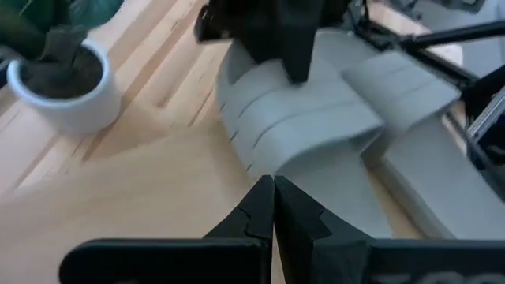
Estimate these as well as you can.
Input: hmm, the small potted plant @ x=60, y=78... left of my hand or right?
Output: Left, I think.
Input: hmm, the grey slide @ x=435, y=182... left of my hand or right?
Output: Right, I think.
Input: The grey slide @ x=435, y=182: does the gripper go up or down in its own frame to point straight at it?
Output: You'd move down.
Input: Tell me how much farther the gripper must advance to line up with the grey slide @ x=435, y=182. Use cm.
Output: Roughly 10.2 centimeters.
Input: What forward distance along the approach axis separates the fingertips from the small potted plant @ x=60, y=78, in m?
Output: Approximately 0.176 meters.
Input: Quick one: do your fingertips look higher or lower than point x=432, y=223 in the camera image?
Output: The fingertips are higher in the camera image.
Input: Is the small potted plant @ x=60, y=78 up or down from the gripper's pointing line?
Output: The gripper should go up.
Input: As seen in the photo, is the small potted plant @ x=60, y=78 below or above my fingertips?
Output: In the photo, the small potted plant @ x=60, y=78 is above the fingertips.
